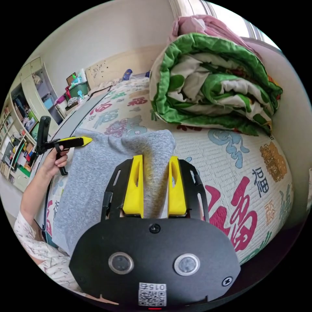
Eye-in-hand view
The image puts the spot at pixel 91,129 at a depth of 63.6 cm.
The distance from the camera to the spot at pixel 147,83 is 125.2 cm.
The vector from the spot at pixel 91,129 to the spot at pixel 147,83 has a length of 125.7 cm.
